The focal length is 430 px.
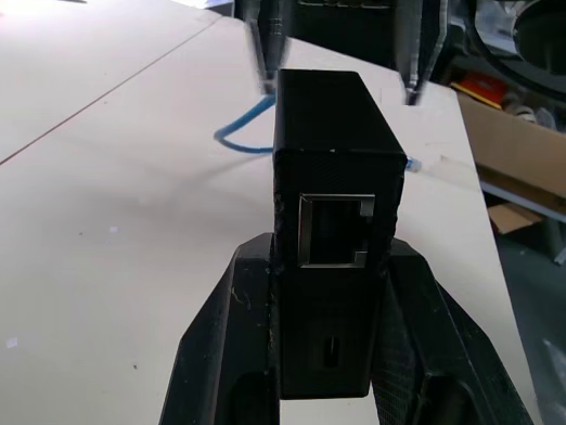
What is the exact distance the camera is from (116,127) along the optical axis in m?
0.370

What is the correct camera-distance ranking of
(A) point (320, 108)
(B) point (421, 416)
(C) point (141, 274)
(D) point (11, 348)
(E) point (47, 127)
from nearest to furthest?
(B) point (421, 416) < (A) point (320, 108) < (D) point (11, 348) < (C) point (141, 274) < (E) point (47, 127)

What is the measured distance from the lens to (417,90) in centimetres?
10.7

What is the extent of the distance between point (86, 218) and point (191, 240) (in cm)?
7.0

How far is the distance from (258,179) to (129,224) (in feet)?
0.380

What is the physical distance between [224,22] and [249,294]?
0.672 metres

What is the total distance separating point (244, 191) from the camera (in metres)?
0.343

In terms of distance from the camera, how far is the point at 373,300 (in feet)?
0.256

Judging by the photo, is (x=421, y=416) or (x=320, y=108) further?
(x=320, y=108)

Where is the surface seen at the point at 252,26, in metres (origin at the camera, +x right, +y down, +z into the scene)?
(-0.009, -0.053, 0.122)

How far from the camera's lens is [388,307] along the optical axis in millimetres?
75

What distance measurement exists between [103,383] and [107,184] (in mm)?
155

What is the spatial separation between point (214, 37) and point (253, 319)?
604 millimetres

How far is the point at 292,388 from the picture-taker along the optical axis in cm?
8.8

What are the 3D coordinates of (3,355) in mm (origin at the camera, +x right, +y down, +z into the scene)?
(-132, 68, 200)

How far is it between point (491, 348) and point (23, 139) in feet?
1.171

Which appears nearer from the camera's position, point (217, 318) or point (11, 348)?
point (217, 318)

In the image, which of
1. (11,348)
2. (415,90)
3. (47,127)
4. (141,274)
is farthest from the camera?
(47,127)

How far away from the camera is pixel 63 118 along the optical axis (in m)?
0.361

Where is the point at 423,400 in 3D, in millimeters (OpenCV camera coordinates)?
(20, 27, 62)

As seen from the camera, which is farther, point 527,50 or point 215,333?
point 527,50

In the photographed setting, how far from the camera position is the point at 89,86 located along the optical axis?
16.28 inches

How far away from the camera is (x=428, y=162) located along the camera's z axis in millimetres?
467
